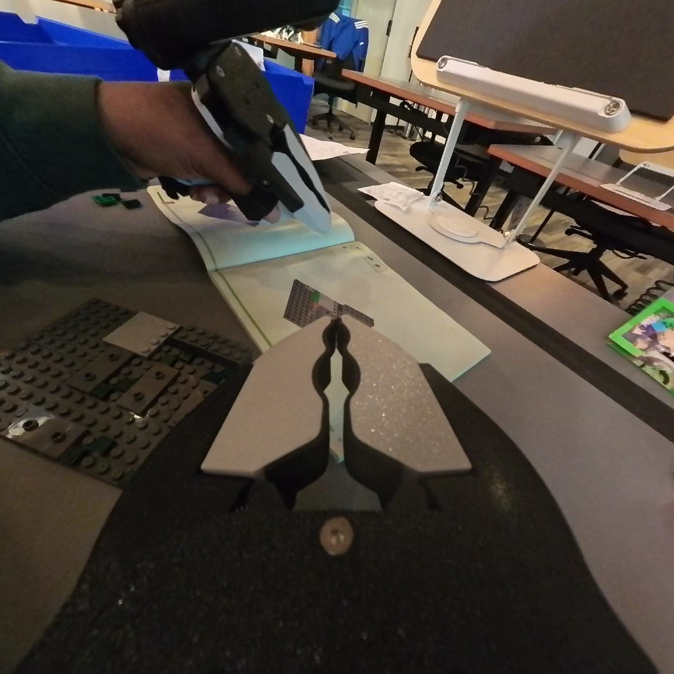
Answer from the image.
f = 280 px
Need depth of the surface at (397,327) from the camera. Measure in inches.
roughly 9.9 in

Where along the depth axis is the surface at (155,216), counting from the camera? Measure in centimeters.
roughly 30.8 cm

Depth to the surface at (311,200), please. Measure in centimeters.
roughly 24.5 cm

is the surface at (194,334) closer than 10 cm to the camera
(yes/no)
no

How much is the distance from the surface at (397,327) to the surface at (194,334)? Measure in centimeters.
roughly 16.2 cm

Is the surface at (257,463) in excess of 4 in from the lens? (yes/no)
no

